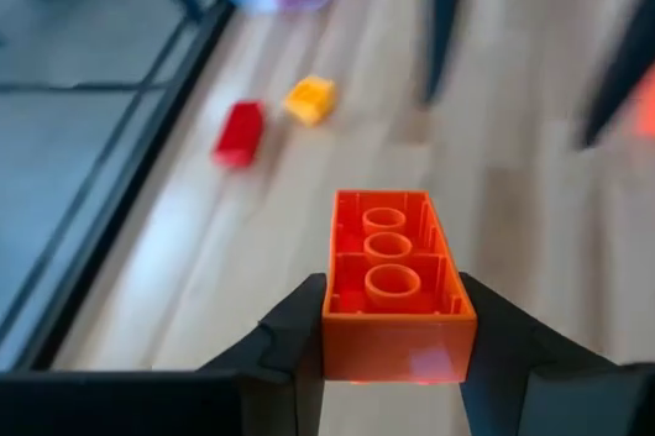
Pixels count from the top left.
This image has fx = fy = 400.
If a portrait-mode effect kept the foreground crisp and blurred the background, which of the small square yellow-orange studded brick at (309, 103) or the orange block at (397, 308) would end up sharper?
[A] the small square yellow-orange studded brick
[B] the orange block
B
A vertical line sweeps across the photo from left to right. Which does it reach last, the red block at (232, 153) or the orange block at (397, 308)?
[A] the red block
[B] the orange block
B
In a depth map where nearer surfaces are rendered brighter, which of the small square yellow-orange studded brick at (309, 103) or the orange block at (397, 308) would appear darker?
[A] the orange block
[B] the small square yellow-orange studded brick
B
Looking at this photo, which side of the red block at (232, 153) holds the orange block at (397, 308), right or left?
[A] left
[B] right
B
